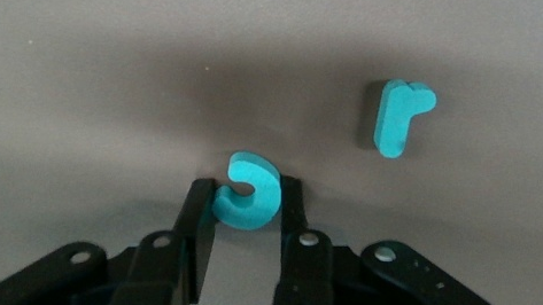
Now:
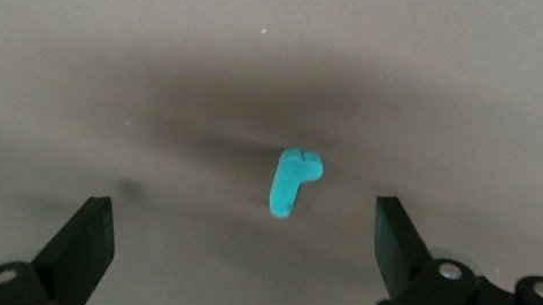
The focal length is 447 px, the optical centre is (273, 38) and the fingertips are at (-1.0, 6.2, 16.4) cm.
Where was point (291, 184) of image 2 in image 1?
[401, 117]
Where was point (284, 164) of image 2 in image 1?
[391, 96]
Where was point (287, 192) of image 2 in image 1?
[397, 127]
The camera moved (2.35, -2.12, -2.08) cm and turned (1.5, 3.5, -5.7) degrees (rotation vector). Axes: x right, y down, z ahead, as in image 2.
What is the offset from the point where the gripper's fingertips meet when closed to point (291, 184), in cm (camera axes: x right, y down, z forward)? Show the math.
In image 1: (401, 117)
Lens distortion: small
With the camera's turn undone = (401, 117) rotated by (-1.5, -3.5, 5.7) degrees = (364, 139)
Disparity in x = 364 - 291 = 73 px
Pixels from centre = 364 - 273 = 91 px
Depth = (focal length · move right - pixels from centre · move ahead) / disparity = (447 · 2.35 - 91 · (-2.08)) / 73 = (1050.45 - (-189.28)) / 73 = 1239.73 / 73 = 17.0 cm
Right of the camera = (x - centre x) · depth / focal length = (291 - 273) · 17.0 / 447 = 0.7 cm
Down from the camera = (y - centre y) · depth / focal length = (184 - 38) · 17.0 / 447 = 5.6 cm
From the fingertips = (right, down, depth) - fingertips = (0.7, 5.6, 17.0) - (-1.0, 6.2, 16.4) = (1.7, -0.6, 0.6) cm
Is that point where the fingertips would close? maybe
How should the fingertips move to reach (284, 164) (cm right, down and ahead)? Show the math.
In image 1: (391, 96)
Lens distortion: small
With the camera's turn undone = (391, 96) rotated by (-1.5, -3.5, 5.7) degrees = (356, 117)
Disparity in x = 356 - 284 = 72 px
Pixels from centre = 356 - 273 = 83 px
Depth = (focal length · move right - pixels from centre · move ahead) / disparity = (447 · 2.35 - 83 · (-2.08)) / 72 = (1050.45 - (-172.64)) / 72 = 1223.09 / 72 = 17.0 cm
Right of the camera = (x - centre x) · depth / focal length = (284 - 273) · 17.0 / 447 = 0.4 cm
Down from the camera = (y - centre y) · depth / focal length = (164 - 38) · 17.0 / 447 = 4.8 cm
From the fingertips = (right, down, depth) - fingertips = (0.4, 4.8, 17.0) - (-1.0, 6.2, 16.4) = (1.4, -1.4, 0.6) cm
Is that point where the fingertips would close? maybe
